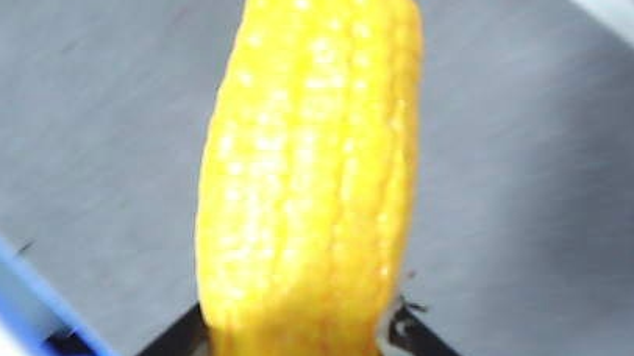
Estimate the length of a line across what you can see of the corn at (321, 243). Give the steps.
Physical size ≈ 3.4 cm
Endpoints: (197, 233), (402, 250)
Size in the image = √((402 − 197)² + (250 − 233)²) = 206 px
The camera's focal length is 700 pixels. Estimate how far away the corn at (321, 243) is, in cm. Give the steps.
Distance from the camera = focal length × physical size / size in the image = 700 × 3.4 / 206 = 11.6 cm
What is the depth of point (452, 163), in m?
0.33
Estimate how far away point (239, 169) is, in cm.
11.2
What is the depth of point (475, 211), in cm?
32.3
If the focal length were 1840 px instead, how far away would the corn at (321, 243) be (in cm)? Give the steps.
Distance from the camera = focal length × physical size / size in the image = 1840 × 3.4 / 206 = 30.4 cm
